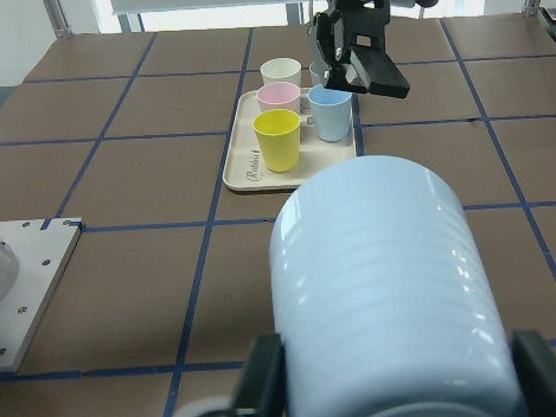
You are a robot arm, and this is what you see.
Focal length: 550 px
- width (the cup at (278, 126)): 0.064 m
- the cup at (278, 126) length estimate: 0.105 m
